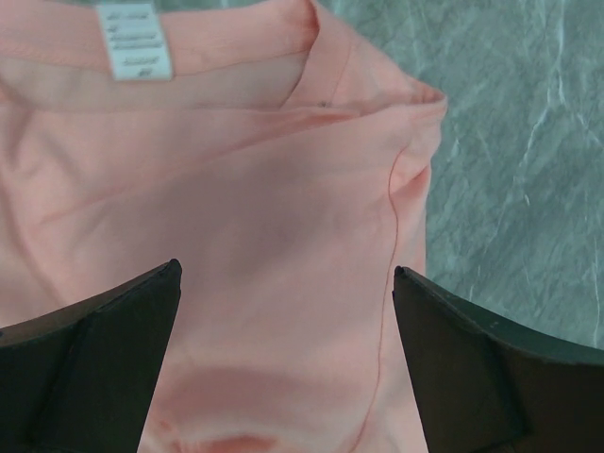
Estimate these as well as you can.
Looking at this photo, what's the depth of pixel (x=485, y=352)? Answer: 7.5 centimeters.
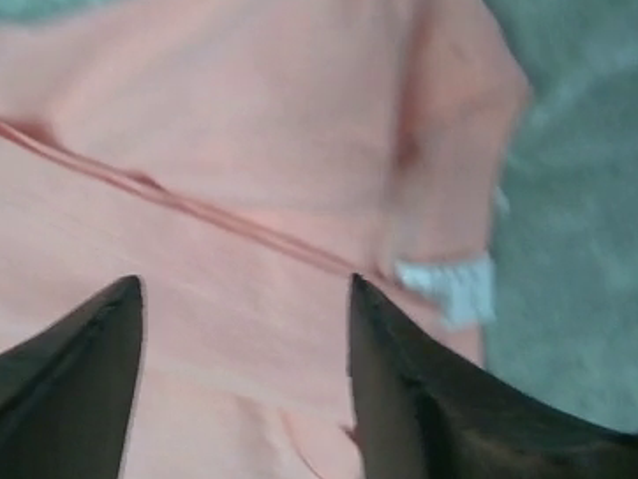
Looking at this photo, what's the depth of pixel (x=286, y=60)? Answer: 24.1 centimeters.
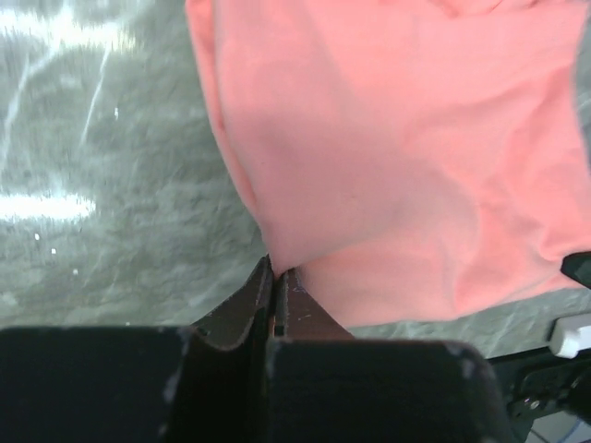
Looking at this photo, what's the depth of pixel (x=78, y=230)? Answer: 19.2 centimeters.
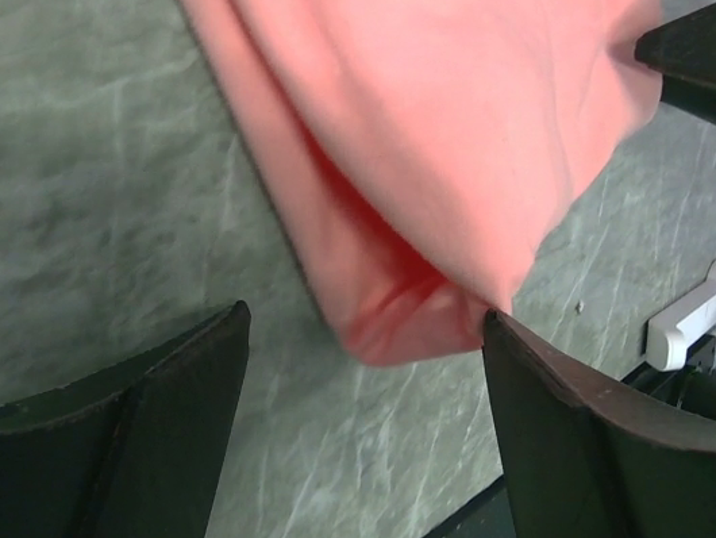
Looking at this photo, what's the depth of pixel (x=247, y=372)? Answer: 16.0 centimeters.
